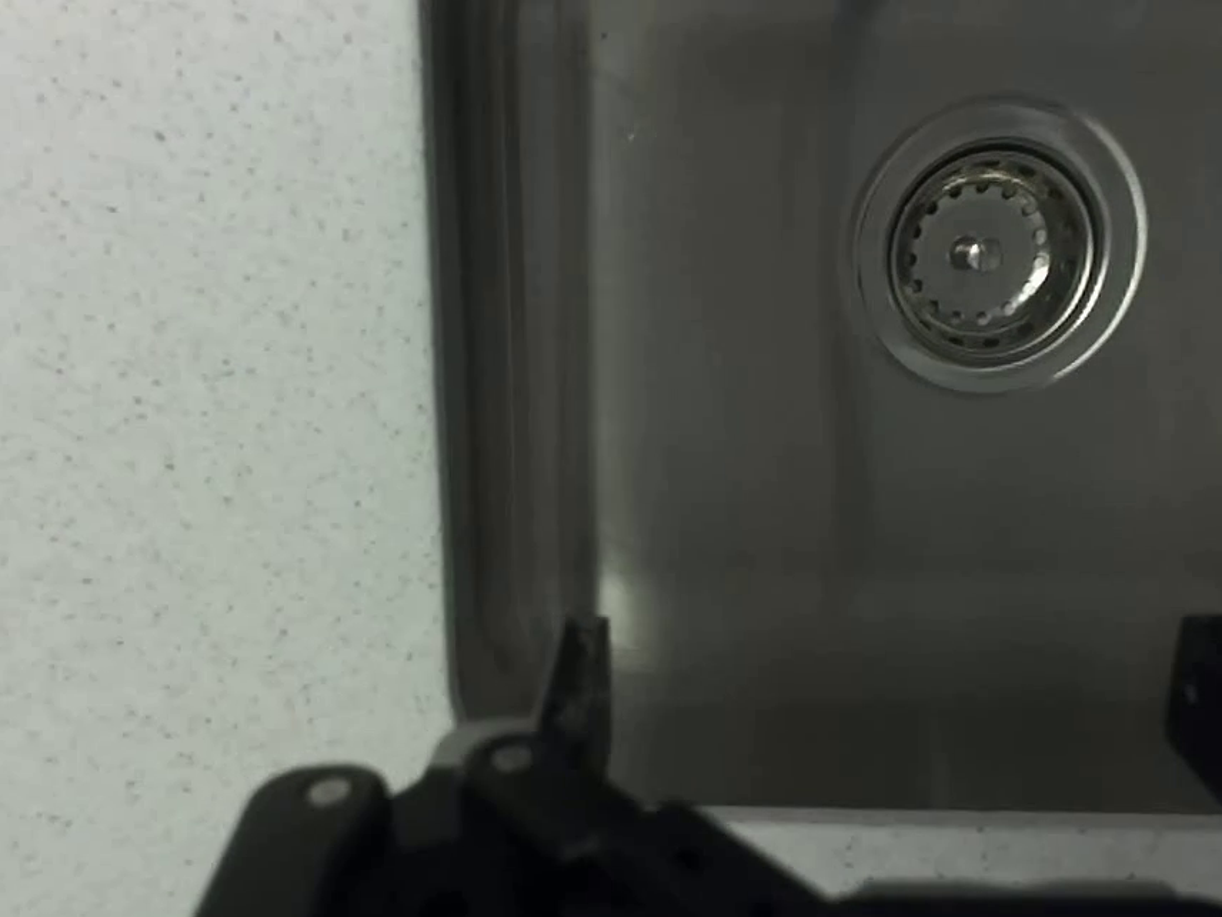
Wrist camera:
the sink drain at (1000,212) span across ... 116 millimetres
